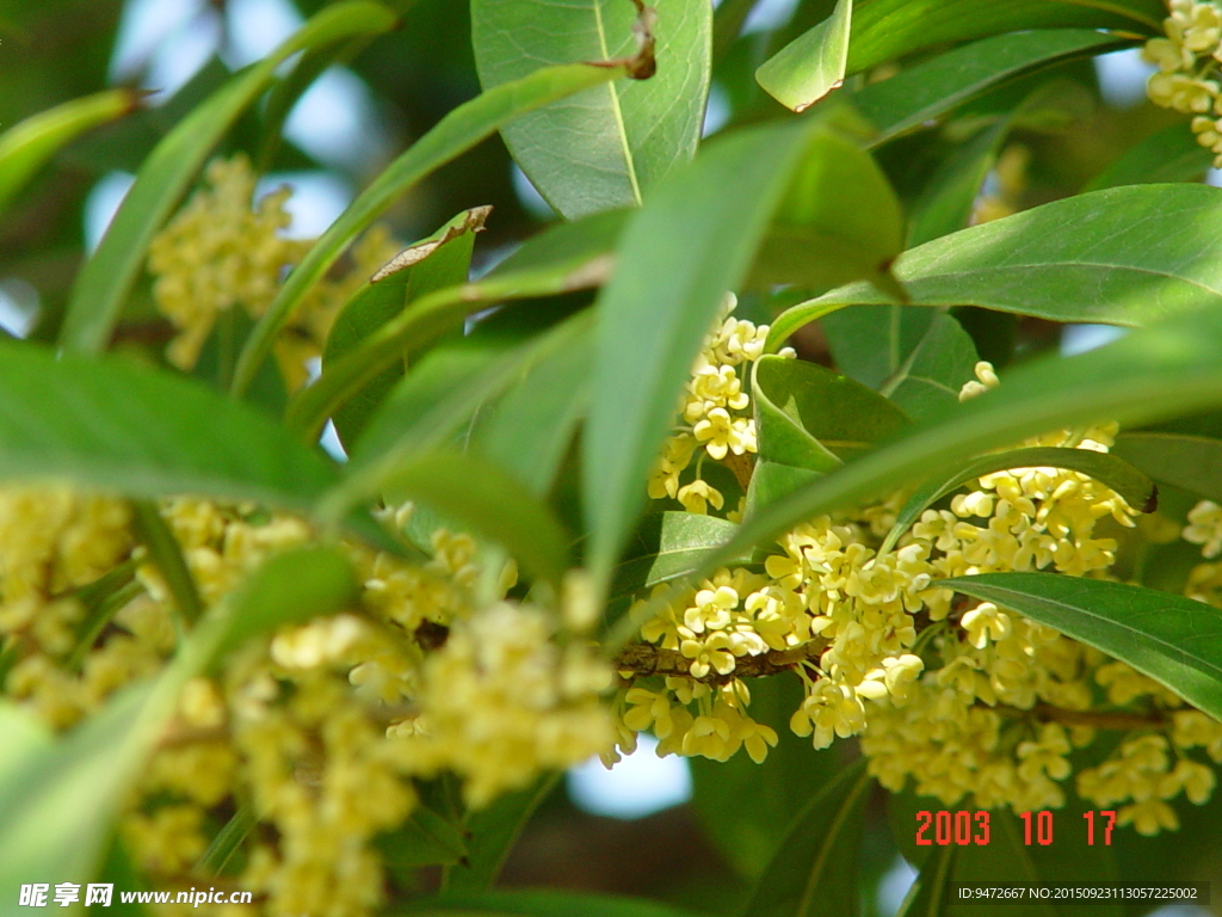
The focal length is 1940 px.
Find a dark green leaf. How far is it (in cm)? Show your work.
Position in the image: (406, 177)
Edge pixels: (234, 375), (578, 63)
Apparent size = √((578 - 234)² + (375 - 63)²) = 464 px
Real size ≈ 9.4 cm
Depth = focal length × real size / apparent size = 1940 × 9.4 / 464 = 39.3 cm
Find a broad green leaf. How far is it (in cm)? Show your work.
Position in the image: (693, 293)
Edge pixels: (591, 560), (807, 119)
Apparent size = √((807 - 591)² + (560 - 119)²) = 491 px
Real size ≈ 8.1 cm
Depth = focal length × real size / apparent size = 1940 × 8.1 / 491 = 32.0 cm
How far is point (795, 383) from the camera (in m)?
0.465
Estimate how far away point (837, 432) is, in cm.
47.2
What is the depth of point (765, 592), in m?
0.427
